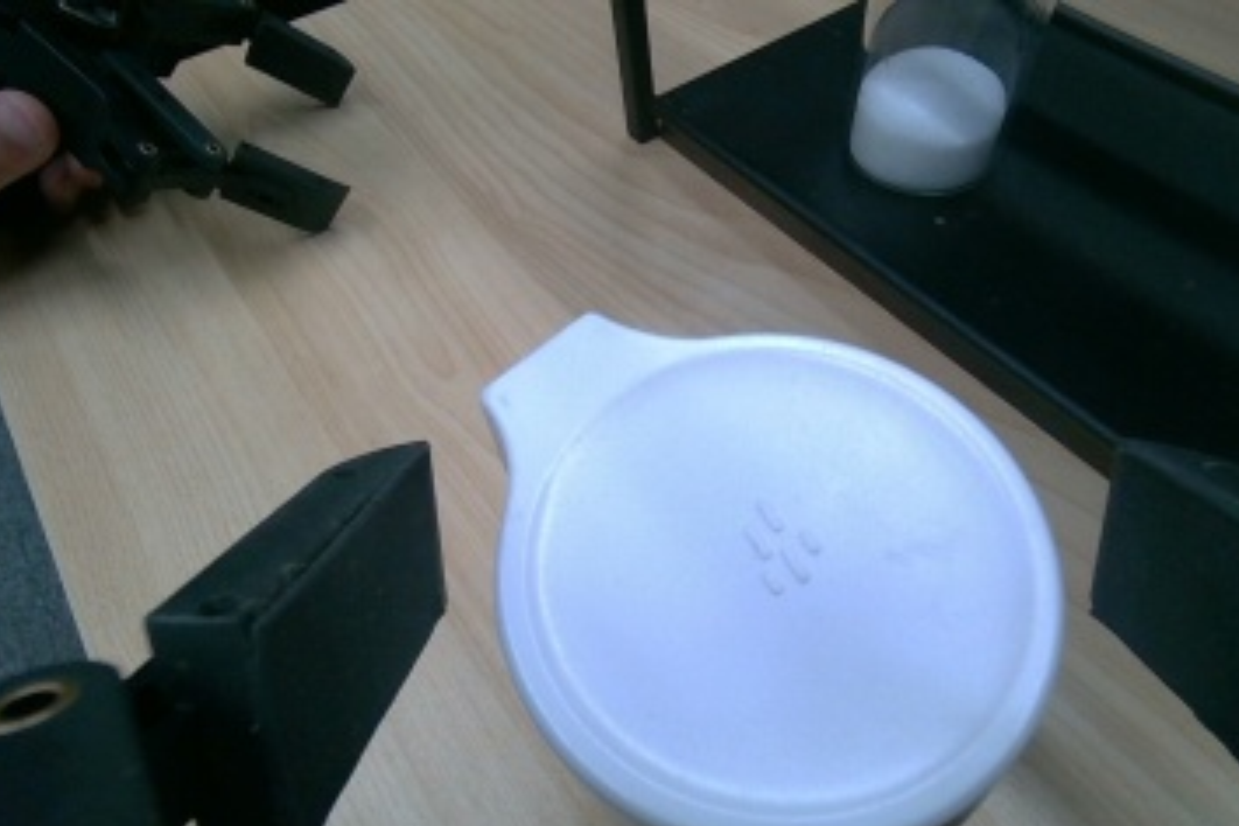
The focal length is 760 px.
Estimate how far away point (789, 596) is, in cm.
7.8
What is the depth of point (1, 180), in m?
0.25
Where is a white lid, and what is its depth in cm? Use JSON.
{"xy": [782, 603], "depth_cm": 7.7}
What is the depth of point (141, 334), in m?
0.28
